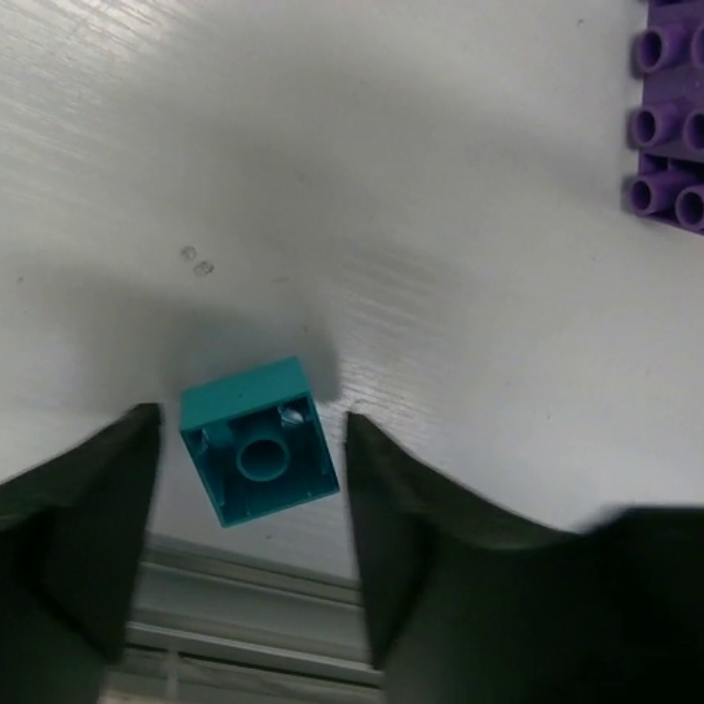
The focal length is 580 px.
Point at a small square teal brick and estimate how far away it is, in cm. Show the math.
Pixel: (250, 424)
Edge pixels: (234, 376), (276, 510)
Span in pixels = √((276 - 234)² + (510 - 376)²) = 140 px
True span ≈ 3.5 cm
Distance from the camera = focal length · true span / span in pixels = 580 · 3.5 / 140 = 14.5 cm
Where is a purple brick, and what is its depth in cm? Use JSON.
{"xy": [687, 55], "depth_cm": 11.9}
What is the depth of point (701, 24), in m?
0.109
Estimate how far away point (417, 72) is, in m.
0.127
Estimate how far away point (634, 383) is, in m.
0.171
